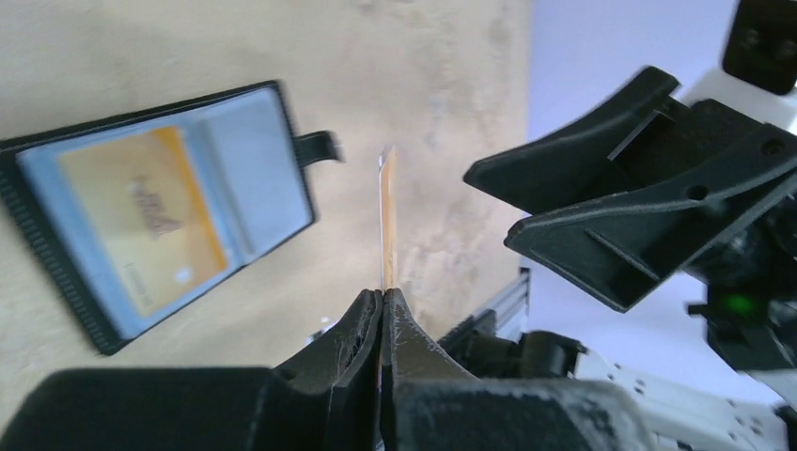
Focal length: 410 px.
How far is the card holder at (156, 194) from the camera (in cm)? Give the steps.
True span ≈ 15.3 cm
Opposite edges: (39, 259), (284, 100)
Span in the image = √((284 − 39)² + (259 − 100)²) = 292 px
Depth = focal length × true span ÷ span in the image = 410 × 15.3 ÷ 292 = 21.5 cm
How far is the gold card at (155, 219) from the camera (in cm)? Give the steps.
True span ≈ 8.4 cm
Opposite edges: (116, 140), (191, 290)
Span in the image = √((191 − 116)² + (290 − 140)²) = 168 px
Depth = focal length × true span ÷ span in the image = 410 × 8.4 ÷ 168 = 20.5 cm
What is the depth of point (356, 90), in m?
0.33
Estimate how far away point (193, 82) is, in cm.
22.0
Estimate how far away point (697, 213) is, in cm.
17.7
